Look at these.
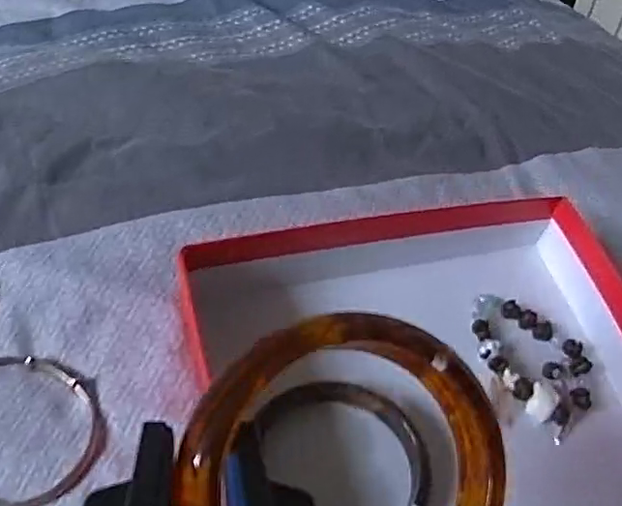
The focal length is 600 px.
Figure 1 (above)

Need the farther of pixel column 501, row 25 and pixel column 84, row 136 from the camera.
Pixel column 501, row 25

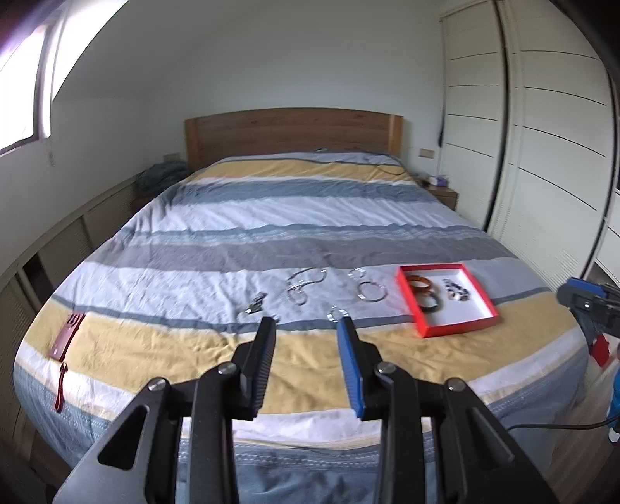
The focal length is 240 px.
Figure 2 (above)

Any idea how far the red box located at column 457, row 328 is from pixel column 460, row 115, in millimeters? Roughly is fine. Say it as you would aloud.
Two thousand fifty-four millimetres

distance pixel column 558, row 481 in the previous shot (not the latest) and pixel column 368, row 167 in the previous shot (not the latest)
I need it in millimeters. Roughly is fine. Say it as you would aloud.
One hundred ninety-nine millimetres

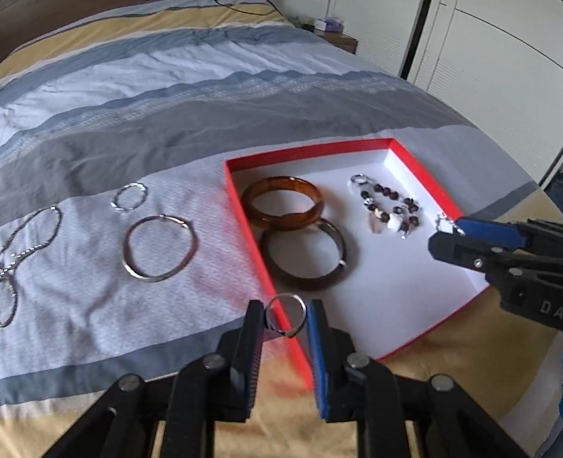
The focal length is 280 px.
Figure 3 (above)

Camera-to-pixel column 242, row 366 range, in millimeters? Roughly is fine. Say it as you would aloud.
Seventy-four millimetres

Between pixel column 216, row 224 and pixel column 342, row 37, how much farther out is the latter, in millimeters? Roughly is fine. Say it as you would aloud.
One thousand one hundred fifty-eight millimetres

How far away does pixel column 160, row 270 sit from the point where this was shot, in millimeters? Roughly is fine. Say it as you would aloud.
Two hundred thirteen millimetres

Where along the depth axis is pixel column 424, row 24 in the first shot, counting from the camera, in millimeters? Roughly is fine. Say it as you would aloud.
Five hundred six millimetres

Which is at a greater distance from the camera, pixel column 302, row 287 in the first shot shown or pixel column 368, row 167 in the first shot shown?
Pixel column 368, row 167 in the first shot shown

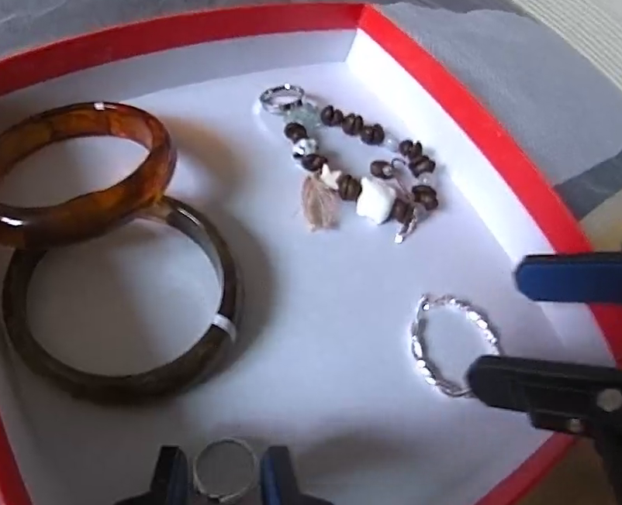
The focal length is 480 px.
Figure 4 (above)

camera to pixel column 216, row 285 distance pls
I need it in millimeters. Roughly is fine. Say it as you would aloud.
One hundred fifty-one millimetres

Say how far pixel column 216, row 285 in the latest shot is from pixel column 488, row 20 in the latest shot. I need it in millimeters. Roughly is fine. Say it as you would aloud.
Three hundred ninety millimetres

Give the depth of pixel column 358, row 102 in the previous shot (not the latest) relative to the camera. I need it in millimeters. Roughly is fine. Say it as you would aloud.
Four hundred forty-seven millimetres

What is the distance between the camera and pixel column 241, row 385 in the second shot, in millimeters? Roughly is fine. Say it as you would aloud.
Seventy-three millimetres

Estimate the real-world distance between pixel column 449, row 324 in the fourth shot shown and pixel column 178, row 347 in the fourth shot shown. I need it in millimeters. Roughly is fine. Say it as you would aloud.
Ninety-eight millimetres

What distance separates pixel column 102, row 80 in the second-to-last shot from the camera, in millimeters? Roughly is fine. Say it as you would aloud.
Four hundred sixty-two millimetres

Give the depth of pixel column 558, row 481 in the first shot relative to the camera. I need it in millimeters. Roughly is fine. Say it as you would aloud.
Two hundred thirty-five millimetres

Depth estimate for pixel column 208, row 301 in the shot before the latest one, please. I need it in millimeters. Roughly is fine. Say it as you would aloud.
Two hundred two millimetres

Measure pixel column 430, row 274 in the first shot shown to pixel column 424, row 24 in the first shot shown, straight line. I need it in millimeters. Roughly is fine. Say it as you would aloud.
Three hundred seven millimetres

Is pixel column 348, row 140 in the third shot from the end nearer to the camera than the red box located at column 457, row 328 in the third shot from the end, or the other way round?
The red box located at column 457, row 328 in the third shot from the end

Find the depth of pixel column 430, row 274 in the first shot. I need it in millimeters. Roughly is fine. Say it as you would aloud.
Two hundred ninety-three millimetres

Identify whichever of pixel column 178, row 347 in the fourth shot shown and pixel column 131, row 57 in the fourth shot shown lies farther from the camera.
Pixel column 131, row 57 in the fourth shot shown

